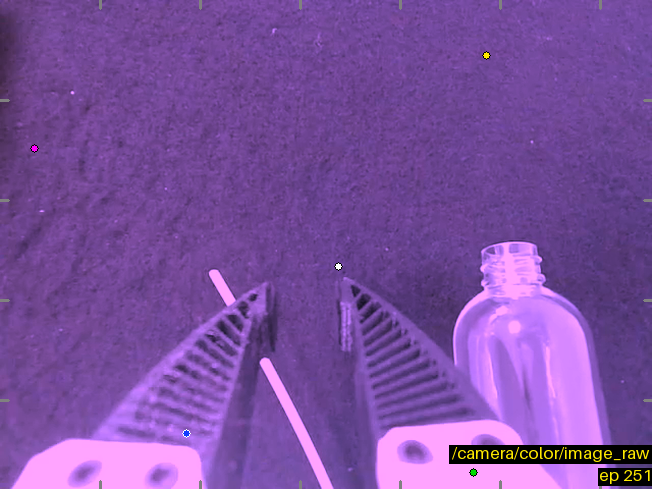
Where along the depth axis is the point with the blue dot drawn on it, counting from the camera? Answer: 8.0 cm
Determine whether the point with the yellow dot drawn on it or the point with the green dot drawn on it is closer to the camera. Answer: the point with the green dot drawn on it
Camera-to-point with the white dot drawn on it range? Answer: 17.7 cm
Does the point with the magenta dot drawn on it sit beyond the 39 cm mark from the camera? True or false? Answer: false
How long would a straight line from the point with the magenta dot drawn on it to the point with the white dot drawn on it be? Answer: 13.3 cm
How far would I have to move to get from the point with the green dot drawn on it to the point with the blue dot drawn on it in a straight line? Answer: 4.7 cm
